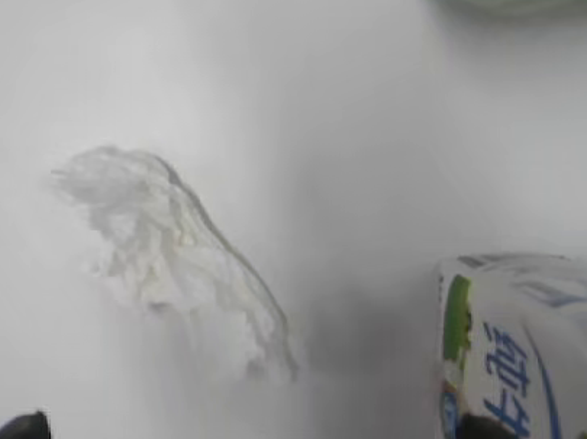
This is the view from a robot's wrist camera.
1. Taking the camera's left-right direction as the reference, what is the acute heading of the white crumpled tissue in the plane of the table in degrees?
around 53 deg
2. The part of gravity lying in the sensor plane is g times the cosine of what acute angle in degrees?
around 84 deg
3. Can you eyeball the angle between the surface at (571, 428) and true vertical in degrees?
around 4 deg
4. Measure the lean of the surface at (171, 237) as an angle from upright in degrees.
around 47 deg
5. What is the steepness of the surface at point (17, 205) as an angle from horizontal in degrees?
around 0 deg
